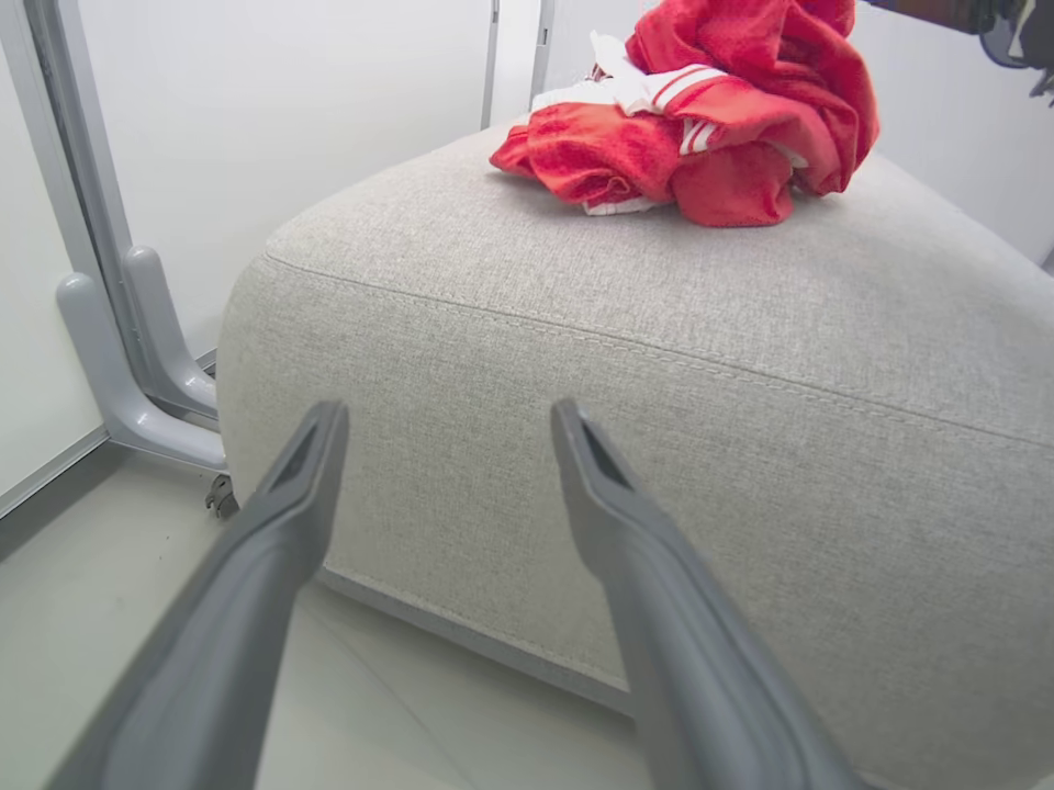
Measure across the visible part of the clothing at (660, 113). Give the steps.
Physical size ~ 21.4 cm
Edge pixels: (529, 113), (877, 113)
Size in the image = 877 - 529 = 348 px
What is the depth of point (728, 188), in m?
0.30
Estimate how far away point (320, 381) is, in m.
0.31
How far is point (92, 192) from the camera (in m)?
0.50
